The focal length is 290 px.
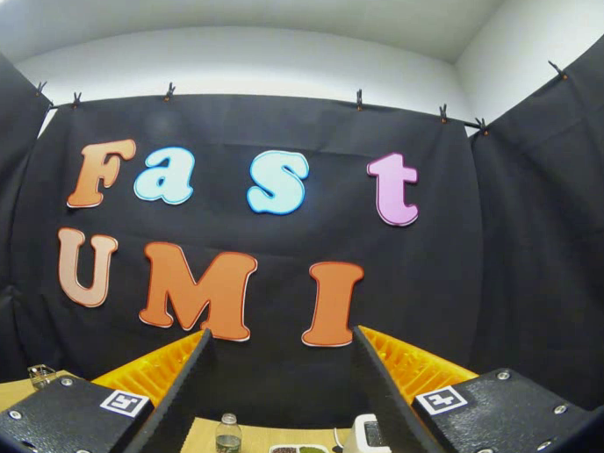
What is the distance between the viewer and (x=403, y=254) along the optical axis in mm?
845

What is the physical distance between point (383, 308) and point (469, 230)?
0.434 meters

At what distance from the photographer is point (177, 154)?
864 mm

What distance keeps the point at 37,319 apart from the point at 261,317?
0.898 meters

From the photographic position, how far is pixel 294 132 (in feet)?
3.008

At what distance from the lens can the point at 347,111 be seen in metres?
0.957

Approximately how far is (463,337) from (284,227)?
2.395 feet

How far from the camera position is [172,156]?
0.862 meters

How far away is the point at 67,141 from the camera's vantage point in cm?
84.6

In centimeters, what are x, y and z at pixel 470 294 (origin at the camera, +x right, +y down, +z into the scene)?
(57.4, 25.4, 83.5)

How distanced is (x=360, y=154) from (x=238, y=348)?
0.771 m

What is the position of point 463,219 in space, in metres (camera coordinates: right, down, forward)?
(0.559, -0.028, 0.891)

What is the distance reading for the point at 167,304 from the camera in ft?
2.451

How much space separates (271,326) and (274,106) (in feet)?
2.674

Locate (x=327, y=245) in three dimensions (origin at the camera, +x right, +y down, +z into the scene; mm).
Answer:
(73, 60, 829)

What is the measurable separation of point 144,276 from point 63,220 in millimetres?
436

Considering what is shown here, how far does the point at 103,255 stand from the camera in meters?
0.771

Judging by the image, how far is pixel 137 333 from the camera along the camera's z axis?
0.728 metres
